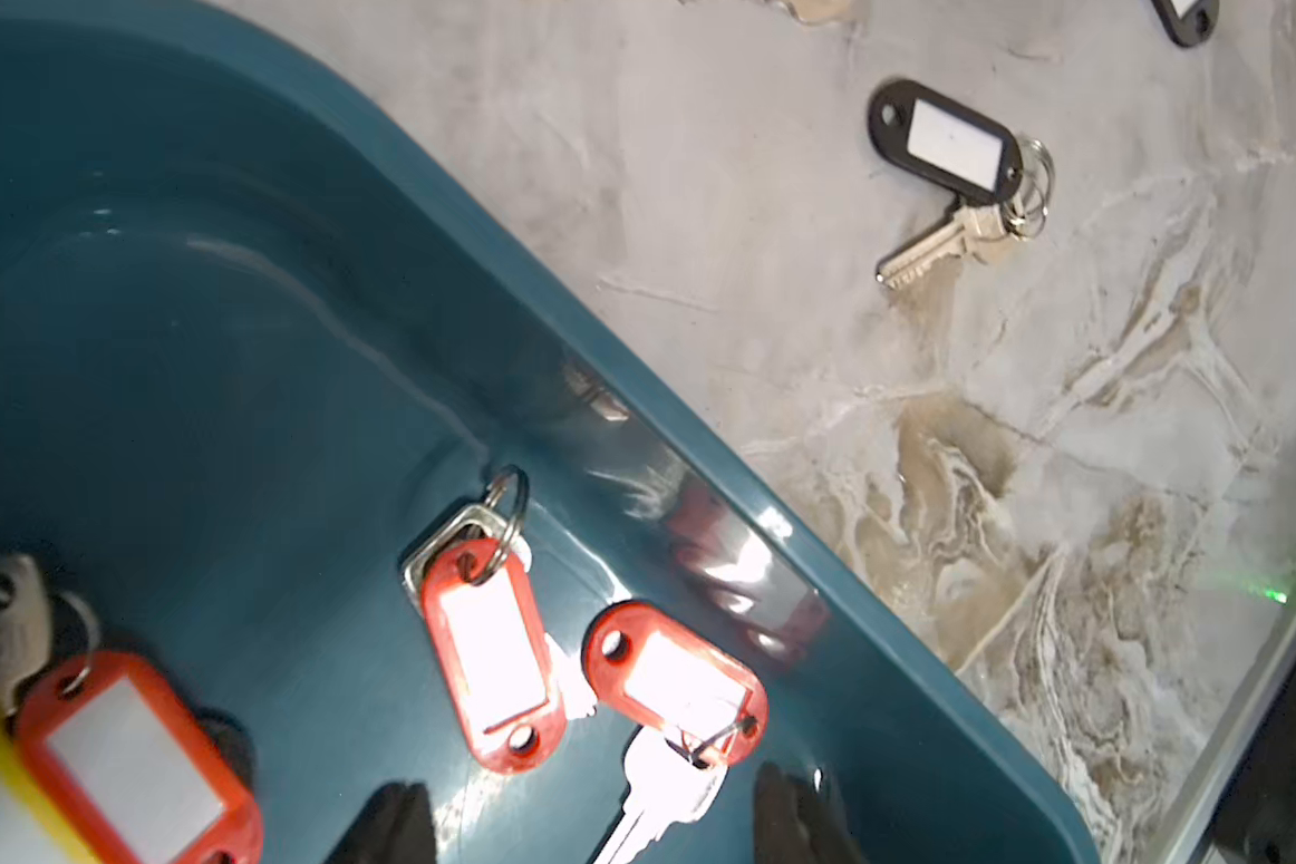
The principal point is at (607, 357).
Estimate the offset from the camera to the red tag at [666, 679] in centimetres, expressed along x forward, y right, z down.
(16.7, 1.5, 6.0)
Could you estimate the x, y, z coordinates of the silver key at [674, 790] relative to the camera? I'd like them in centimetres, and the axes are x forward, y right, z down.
(17.4, 1.7, 8.6)
